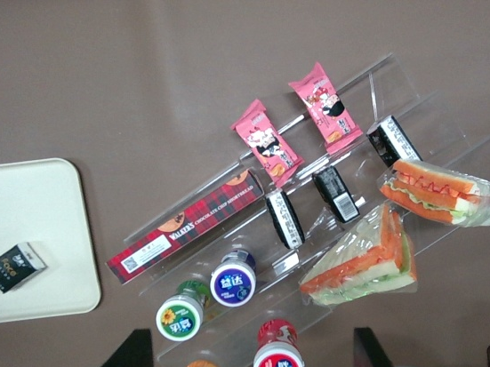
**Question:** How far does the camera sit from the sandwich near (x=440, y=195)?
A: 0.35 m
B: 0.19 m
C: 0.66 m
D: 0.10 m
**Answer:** A

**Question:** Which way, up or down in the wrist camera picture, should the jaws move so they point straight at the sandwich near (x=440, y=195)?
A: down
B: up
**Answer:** B

